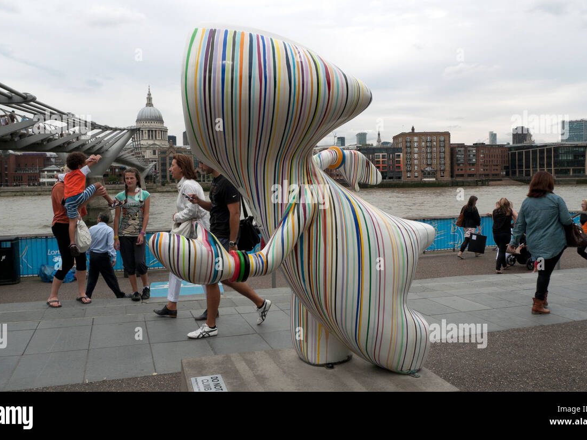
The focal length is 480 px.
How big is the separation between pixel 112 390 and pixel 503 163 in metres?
83.8

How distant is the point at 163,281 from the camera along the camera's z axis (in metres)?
7.87

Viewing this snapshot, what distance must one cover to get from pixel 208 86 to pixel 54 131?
1813 cm

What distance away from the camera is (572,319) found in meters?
4.84

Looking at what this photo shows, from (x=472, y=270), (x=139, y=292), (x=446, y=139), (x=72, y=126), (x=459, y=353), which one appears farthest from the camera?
(x=446, y=139)

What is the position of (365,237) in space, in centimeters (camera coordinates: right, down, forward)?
(39, 9, 259)

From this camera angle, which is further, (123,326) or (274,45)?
(123,326)

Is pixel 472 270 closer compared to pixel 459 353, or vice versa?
pixel 459 353

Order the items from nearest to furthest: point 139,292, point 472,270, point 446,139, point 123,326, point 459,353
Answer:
point 459,353 < point 123,326 < point 139,292 < point 472,270 < point 446,139

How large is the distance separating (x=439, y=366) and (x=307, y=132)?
7.10 ft

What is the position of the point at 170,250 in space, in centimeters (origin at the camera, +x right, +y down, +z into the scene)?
(-51, 12, 199)

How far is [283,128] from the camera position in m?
2.29

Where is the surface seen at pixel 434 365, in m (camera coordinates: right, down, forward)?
(1.05, 1.08, 3.57)

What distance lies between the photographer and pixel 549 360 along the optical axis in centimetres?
368

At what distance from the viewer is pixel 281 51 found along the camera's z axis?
2.18 metres

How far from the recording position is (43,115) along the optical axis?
15.0 m

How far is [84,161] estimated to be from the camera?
553 centimetres

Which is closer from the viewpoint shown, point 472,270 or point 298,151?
point 298,151

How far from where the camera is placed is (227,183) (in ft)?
14.1

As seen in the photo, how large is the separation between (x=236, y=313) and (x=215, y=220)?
1.19 m

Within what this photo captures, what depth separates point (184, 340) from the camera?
4217 millimetres

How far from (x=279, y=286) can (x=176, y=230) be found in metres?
3.16

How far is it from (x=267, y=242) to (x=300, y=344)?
0.89 meters
